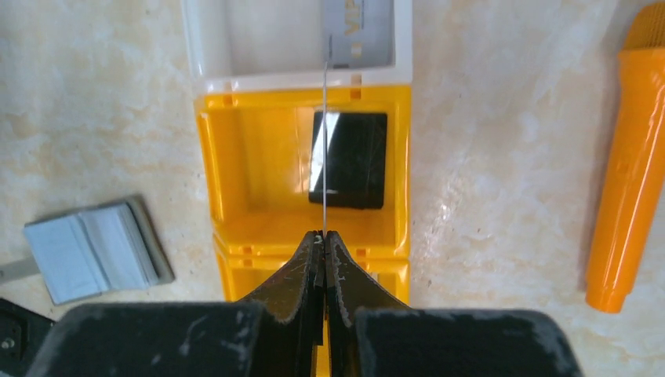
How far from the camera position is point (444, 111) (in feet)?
0.937

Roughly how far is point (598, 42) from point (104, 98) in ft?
1.444

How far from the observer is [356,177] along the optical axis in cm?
31.0

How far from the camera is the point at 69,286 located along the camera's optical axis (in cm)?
38.7

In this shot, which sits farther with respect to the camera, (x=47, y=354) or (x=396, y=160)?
(x=396, y=160)

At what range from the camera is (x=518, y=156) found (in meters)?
0.284

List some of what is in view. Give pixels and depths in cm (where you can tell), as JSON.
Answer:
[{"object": "black card", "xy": [349, 157], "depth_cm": 30.6}, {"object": "orange marker", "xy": [627, 173], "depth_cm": 24.4}, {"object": "grey lettered card", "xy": [357, 28], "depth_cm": 27.6}, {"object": "thin pale credit card", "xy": [325, 141]}]

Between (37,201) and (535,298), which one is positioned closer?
(535,298)

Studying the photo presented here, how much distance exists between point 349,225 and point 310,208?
5.2cm

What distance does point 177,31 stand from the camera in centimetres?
30.8

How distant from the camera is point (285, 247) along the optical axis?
0.842ft

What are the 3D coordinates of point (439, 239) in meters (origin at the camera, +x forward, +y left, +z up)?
(0.315, -0.099, -0.046)

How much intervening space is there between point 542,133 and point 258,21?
25.7cm

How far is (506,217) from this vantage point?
299 mm

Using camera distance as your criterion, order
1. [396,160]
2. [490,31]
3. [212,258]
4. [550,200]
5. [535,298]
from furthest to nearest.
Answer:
[212,258], [535,298], [550,200], [490,31], [396,160]

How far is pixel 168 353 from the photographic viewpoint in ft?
0.100

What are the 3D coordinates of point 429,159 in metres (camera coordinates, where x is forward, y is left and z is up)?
(0.298, -0.085, 0.027)

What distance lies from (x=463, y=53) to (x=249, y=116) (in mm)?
191
